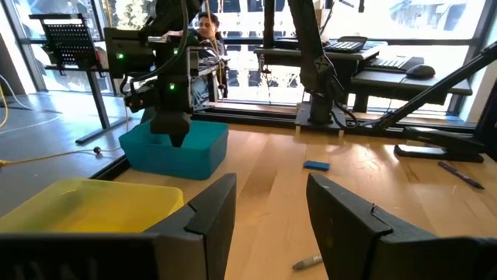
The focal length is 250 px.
From the end effector fingertips to the teal bin located at 190,162 it is 37.0 cm.
To line the gripper up with the yellow bin located at 81,205 in its own frame, it must move 15.3 cm down.
From the hand's current position, the yellow bin located at 81,205 is to the left.
The approach-axis offset between the TCP and the yellow bin located at 81,205 is 21.1 cm.
